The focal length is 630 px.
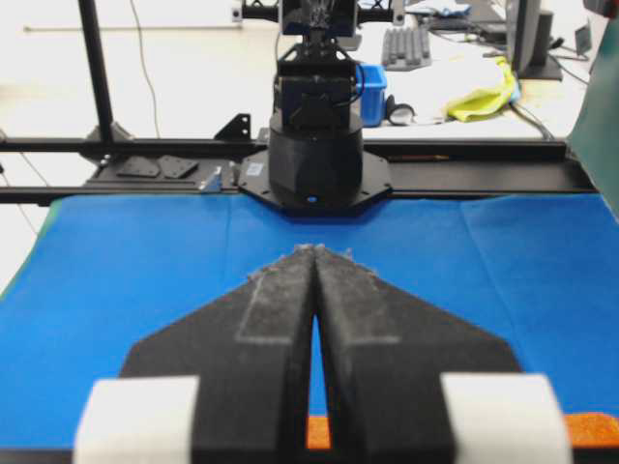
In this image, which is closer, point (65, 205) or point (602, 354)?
point (602, 354)

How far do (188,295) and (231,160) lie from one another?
29.9 centimetres

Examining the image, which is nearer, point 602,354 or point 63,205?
point 602,354

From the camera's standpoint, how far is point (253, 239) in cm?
72.8

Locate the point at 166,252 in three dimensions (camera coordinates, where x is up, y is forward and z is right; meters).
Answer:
(-0.013, 0.708, -0.156)

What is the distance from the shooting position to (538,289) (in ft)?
2.126

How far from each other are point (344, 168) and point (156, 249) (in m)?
0.237

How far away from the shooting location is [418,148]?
2.941 feet

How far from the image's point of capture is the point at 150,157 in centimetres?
90.2

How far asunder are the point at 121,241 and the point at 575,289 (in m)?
0.501

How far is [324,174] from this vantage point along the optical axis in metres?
0.732

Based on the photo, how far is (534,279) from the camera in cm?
66.3

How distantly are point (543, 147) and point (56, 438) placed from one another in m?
0.725

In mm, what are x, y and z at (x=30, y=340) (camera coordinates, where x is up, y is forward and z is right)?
(-92, 581, -255)

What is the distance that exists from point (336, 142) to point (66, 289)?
0.330 metres

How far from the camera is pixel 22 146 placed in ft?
2.994

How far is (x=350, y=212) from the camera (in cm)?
75.6

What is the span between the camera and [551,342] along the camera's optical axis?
23.08 inches

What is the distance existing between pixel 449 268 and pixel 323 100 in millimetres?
226

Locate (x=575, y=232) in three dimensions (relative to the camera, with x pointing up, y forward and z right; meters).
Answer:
(0.010, 0.745, 0.321)
